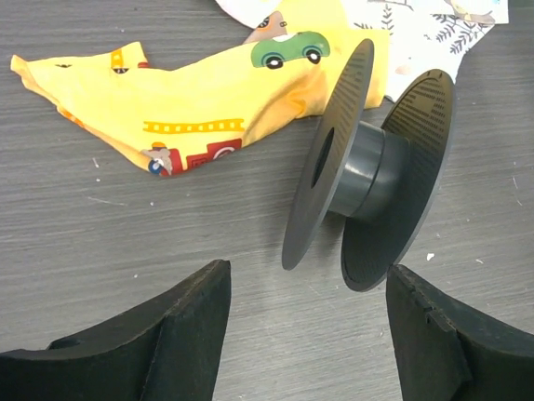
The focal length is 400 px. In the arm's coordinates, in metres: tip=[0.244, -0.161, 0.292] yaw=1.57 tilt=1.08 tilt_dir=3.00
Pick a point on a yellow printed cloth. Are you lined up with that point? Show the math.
Yellow printed cloth: at (189, 98)
Going straight down, the gripper lands at: (244, 291)
Error right in the picture ≈ -0.064 m
Error up in the picture ≈ 0.192 m
Picture right, in the arm's axes = (cos(yaw), sin(yaw)) = (cos(1.57), sin(1.57)) = (0.001, 1.000)
Picture up, in the arm's axes = (-sin(yaw), cos(yaw)) = (-1.000, 0.001)
Move = error right × picture right + error up × picture up = -0.064 × (0.001, 1.000) + 0.192 × (-1.000, 0.001) = (-0.192, -0.064) m
New position = tip + move = (0.244, -0.161) + (-0.192, -0.064) = (0.052, -0.225) m
Distance to move = √((-0.192)² + (-0.064)²) = 0.202 m
Lined up (within 0.02 m)? 0.202 ≥ 0.02, so no
